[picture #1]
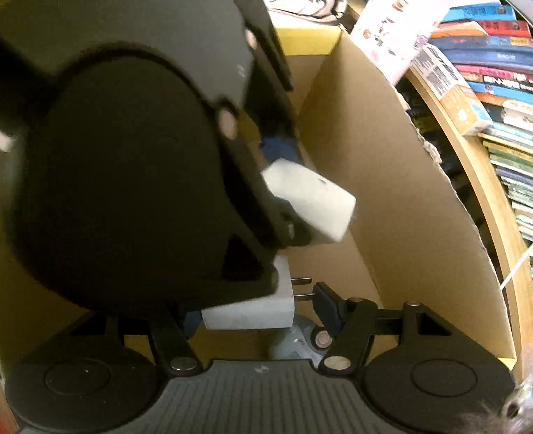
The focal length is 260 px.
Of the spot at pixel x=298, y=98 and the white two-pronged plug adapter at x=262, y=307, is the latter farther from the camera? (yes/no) no
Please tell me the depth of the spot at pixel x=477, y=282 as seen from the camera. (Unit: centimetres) approximately 10.5 centimetres
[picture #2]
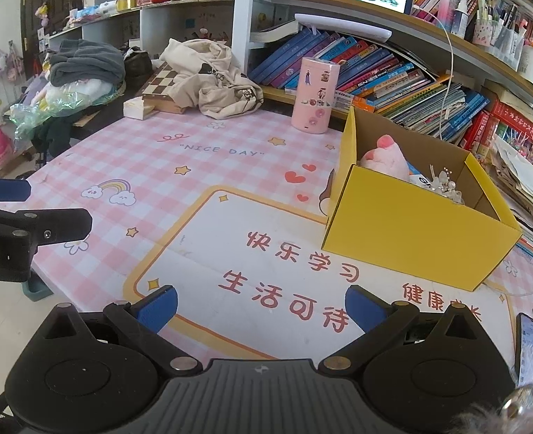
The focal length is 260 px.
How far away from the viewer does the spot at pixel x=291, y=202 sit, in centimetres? approximately 36.7 centimetres
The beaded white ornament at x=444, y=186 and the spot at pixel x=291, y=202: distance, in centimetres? approximately 22.1 centimetres
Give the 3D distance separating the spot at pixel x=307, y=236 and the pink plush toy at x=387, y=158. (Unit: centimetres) approximately 13.7 centimetres
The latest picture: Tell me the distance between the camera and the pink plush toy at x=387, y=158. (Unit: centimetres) approximately 27.6 centimetres
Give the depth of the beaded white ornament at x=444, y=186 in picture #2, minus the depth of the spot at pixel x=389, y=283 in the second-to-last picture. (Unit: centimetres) 11.6 centimetres
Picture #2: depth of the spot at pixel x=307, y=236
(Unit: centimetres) approximately 32.0 centimetres
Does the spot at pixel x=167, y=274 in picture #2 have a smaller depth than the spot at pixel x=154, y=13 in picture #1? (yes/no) no
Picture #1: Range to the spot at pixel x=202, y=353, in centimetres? approximately 16.0 centimetres
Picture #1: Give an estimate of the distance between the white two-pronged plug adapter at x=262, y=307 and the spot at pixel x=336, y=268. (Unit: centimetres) approximately 9.9 centimetres
